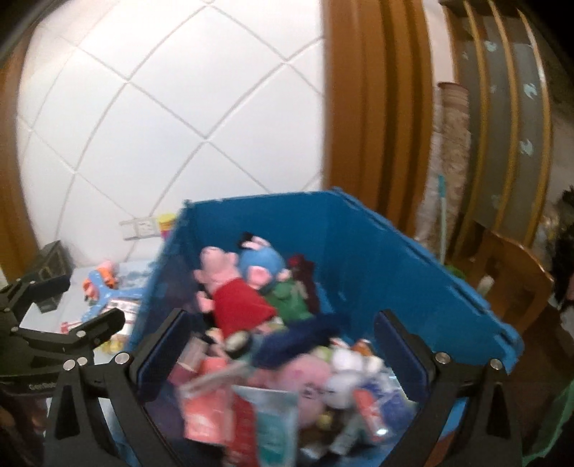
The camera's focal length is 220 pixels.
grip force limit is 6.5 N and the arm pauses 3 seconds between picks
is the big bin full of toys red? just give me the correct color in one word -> blue
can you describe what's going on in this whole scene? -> a big open blue bin is filled with a jumble of plush toys and packaged items, with black gripper parts reaching in from the bottom and left edges. behind it is a white wall with a diamond line pattern and a tall brown wooden panel. more colorful items sit on a white surface to the left, and there's some wooden furniture on the right.
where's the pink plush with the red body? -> in the blue bin, next to a blue plush
From where this photo was taken, how far away is the blue bin at x=412, y=259? Use inches. -> 12.0
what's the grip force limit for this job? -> the grip force limit is 6.5 N.
What's the distance from my viewpoint to the point at x=123, y=339? Use inches. -> 16.2
How far is the blue bin at x=412, y=259 from the point at x=123, y=339? Use inches. -> 25.4
